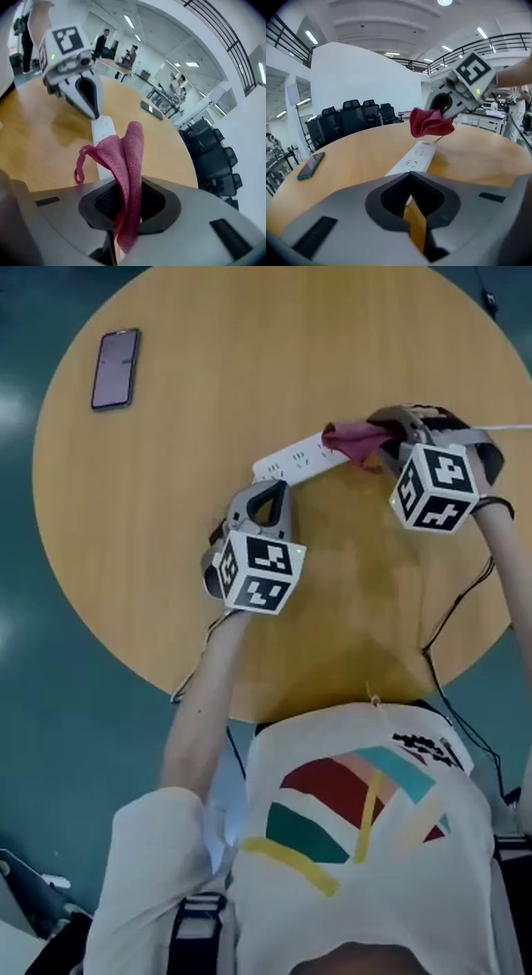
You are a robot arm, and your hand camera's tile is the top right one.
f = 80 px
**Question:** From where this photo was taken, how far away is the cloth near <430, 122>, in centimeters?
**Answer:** Looks like 16.8 centimeters.

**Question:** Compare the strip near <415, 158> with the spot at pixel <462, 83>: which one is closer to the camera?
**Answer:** The spot at pixel <462, 83> is nearer the lens.

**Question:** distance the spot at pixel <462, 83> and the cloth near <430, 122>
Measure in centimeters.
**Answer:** roughly 11.5 centimeters

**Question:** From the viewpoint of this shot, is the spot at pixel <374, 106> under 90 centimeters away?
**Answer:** no

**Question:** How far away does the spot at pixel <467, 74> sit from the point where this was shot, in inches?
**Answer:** Approximately 3.7 inches.

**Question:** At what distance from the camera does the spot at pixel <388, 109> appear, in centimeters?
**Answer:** It's 262.9 centimeters away.

